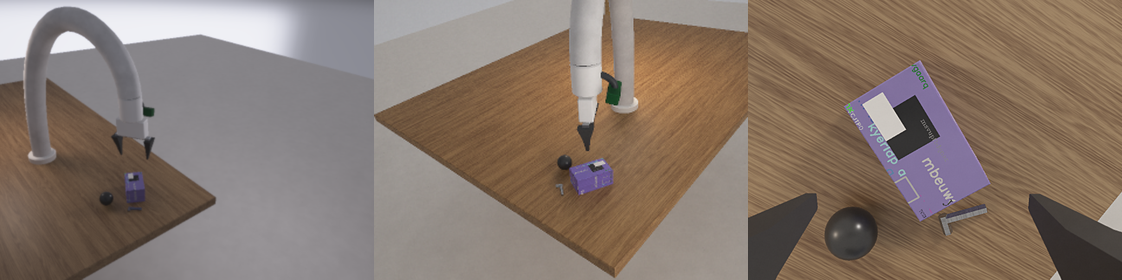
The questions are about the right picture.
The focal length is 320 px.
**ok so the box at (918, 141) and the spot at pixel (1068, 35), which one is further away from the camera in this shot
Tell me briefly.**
That's the spot at pixel (1068, 35).

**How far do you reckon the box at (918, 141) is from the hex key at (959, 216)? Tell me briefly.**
About 8.8 centimetres.

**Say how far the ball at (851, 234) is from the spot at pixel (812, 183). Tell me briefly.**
Close to 5.8 centimetres.

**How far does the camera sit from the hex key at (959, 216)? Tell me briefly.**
Its depth is about 25.5 centimetres.

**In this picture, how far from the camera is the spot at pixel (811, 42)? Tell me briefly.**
About 22.5 centimetres from the camera.

